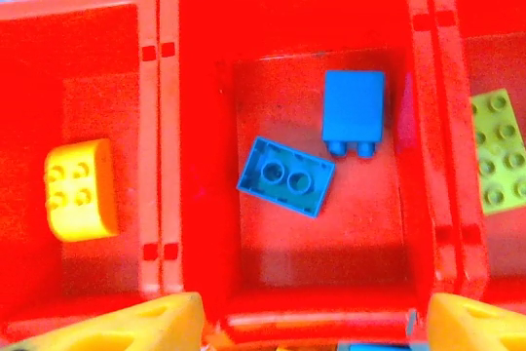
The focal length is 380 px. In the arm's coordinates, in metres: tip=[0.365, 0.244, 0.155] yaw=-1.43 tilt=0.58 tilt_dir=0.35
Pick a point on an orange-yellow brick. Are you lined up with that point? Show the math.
Orange-yellow brick: pixel (80, 189)
Where the gripper would land: (347, 254)
Offset right in the picture ≈ -0.159 m
Offset up in the picture ≈ 0.039 m
Picture right, in the arm's axes = (cos(yaw), sin(yaw)) = (cos(-1.43), sin(-1.43)) = (0.140, -0.990)
Picture up, in the arm's axes = (-sin(yaw), cos(yaw)) = (0.990, 0.140)
Move = offset right * picture right + offset up * picture up = -0.159 * (0.140, -0.990) + 0.039 * (0.990, 0.140) = (0.016, 0.163) m
New position = tip + move = (0.365, 0.244) + (0.016, 0.163) = (0.381, 0.407) m
Distance to move = sqrt(0.016^2 + 0.163^2) = 0.164 m
Lined up (within 0.02 m)? 0.164 >= 0.02, so no
